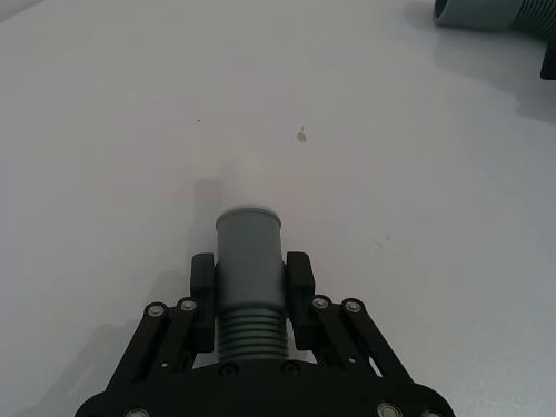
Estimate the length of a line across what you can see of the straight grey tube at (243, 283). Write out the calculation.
True size ≈ 2.3 cm
Edge pixels: (218, 285), (283, 281)
Size in the image = √((283 − 218)² + (285 − 281)²) = 65 px
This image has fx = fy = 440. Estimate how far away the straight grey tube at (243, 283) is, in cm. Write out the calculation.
Distance from the camera = focal length × true size / size in the image = 440 × 2.3 / 65 = 15.6 cm
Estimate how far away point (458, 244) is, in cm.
19.3
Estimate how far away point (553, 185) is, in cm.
21.2
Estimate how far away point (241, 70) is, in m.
0.248
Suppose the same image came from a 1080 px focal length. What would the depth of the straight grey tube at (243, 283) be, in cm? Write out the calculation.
Distance from the camera = focal length × true size / size in the image = 1080 × 2.3 / 65 = 38.2 cm
